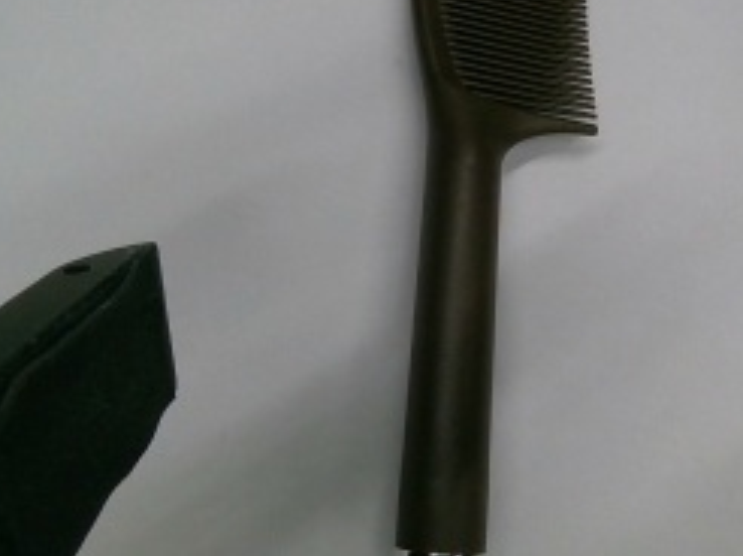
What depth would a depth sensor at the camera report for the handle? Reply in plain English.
Estimated at 13.9 cm.
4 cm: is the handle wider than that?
No
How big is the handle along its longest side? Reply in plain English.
Around 9.5 cm, longest side.
